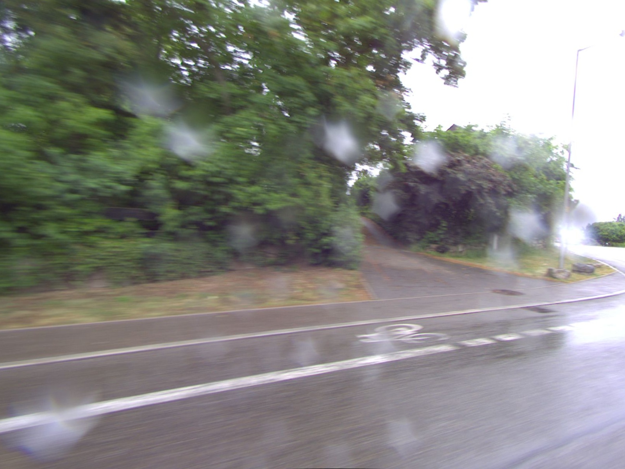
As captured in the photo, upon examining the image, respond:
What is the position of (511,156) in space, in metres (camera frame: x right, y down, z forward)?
(8.21, -3.11, 15.40)

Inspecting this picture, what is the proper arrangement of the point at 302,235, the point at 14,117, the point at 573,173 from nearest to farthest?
the point at 14,117 → the point at 302,235 → the point at 573,173

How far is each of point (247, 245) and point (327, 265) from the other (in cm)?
214

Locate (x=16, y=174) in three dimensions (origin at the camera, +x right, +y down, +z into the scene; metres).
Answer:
(-4.48, -0.87, 6.17)

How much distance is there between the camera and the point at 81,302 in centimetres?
648

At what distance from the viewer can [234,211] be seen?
8.29 meters

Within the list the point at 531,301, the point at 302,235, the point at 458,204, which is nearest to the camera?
the point at 531,301

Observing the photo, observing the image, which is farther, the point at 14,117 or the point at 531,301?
the point at 531,301

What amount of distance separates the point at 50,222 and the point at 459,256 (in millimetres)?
12007

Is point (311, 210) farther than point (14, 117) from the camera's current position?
Yes

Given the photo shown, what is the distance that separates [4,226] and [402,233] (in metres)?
12.6

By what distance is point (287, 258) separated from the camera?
33.3 feet

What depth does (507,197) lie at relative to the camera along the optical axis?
15.0m

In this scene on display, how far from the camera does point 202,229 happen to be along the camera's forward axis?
856 centimetres

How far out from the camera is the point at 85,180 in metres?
7.16

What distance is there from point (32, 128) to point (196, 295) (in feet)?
14.5

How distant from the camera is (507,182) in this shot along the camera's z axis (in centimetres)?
1572

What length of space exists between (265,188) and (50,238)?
4004mm

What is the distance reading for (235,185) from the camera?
8.17 meters

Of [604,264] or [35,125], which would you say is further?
[604,264]

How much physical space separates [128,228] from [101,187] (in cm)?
87

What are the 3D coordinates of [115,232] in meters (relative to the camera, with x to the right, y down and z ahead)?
(-3.68, -0.04, 7.49)

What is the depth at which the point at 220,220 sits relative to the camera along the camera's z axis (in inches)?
343
